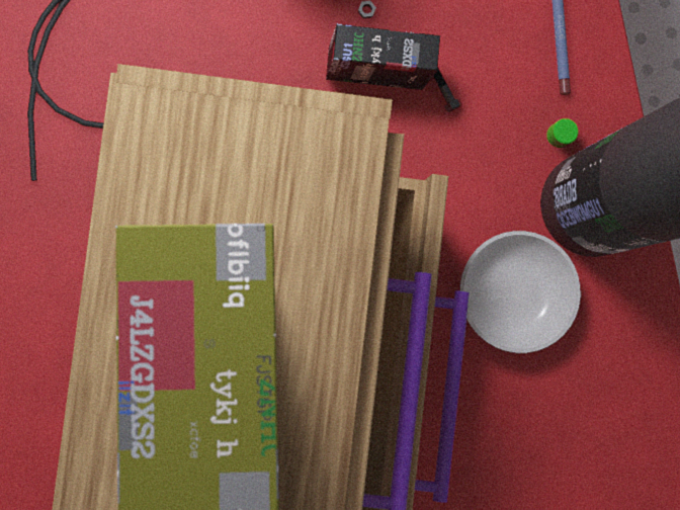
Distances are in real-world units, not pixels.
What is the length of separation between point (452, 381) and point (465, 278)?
0.099 m

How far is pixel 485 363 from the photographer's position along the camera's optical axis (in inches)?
38.09

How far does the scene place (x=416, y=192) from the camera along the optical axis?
33.98 inches

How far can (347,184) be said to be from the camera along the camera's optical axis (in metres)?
0.690

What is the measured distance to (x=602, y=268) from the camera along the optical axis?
98.3cm

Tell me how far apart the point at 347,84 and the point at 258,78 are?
0.074 meters

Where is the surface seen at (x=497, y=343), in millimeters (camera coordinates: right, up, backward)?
(126, -71, -942)

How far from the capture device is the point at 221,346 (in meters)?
0.475

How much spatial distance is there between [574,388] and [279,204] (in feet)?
1.289

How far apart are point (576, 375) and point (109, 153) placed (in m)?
0.470

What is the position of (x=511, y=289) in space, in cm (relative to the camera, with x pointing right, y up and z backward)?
(14.1, -2.9, -97.0)

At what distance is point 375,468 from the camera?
2.911 feet

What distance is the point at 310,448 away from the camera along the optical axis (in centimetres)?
67.6

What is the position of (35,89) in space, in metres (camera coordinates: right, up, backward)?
(-0.247, 0.134, -0.945)

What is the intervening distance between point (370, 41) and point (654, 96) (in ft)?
2.771

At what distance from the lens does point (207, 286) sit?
476 mm

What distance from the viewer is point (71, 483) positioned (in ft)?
2.170
